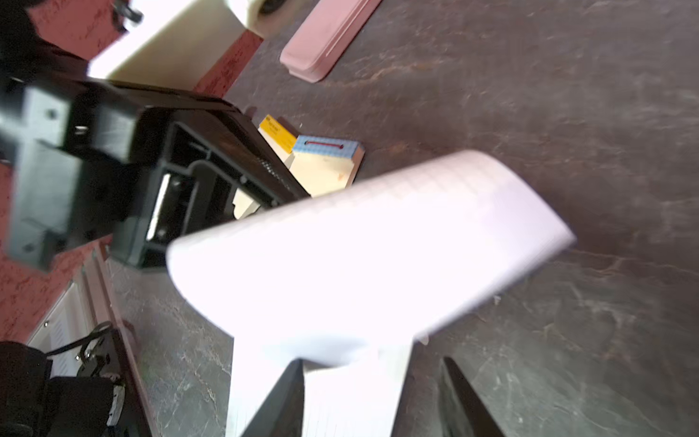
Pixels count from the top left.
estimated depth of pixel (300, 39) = 17.6 inches
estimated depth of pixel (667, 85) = 8.4 inches
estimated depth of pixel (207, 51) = 5.5 inches
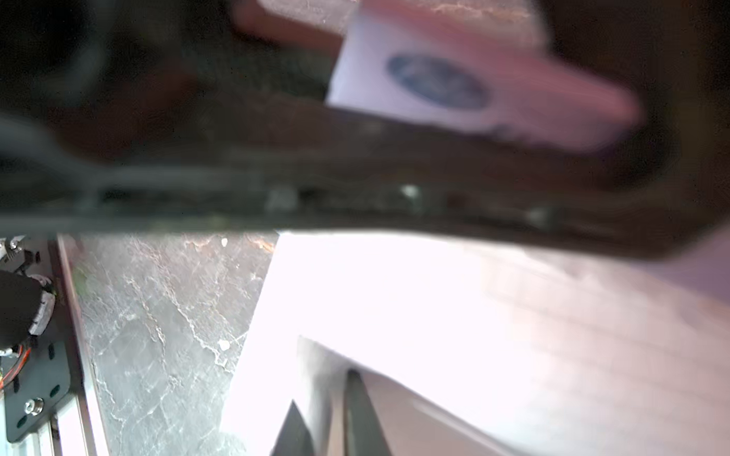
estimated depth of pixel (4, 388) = 11.3 inches
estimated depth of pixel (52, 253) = 13.3 inches
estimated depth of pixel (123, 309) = 11.8 inches
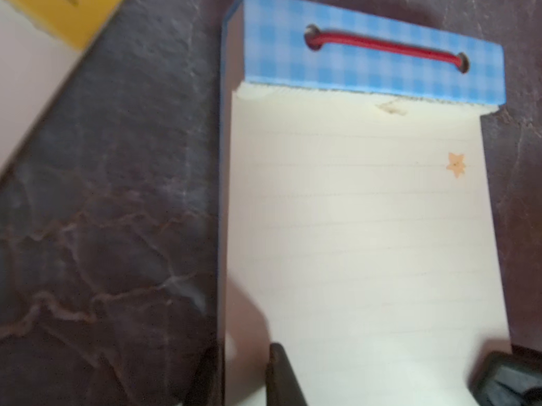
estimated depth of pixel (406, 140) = 4.4 inches
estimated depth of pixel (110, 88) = 3.0 inches
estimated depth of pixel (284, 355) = 3.6 inches
